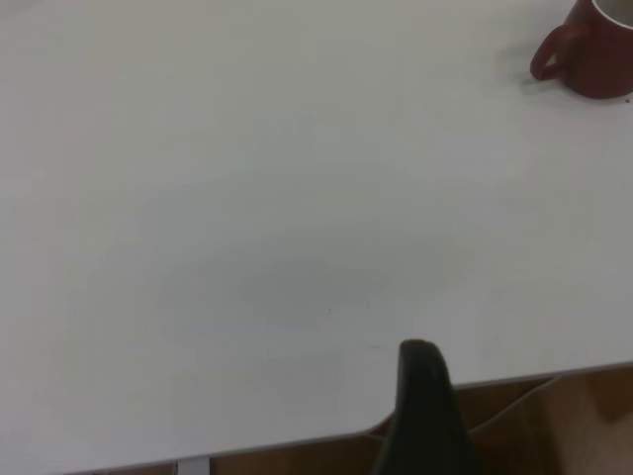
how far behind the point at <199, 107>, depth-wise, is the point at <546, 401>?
66.2cm.
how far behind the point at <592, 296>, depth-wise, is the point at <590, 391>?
75.1cm.
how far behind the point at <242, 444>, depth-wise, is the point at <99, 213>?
8.2cm.
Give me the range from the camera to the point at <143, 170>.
54.9cm.
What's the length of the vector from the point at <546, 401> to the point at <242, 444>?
95.9cm.
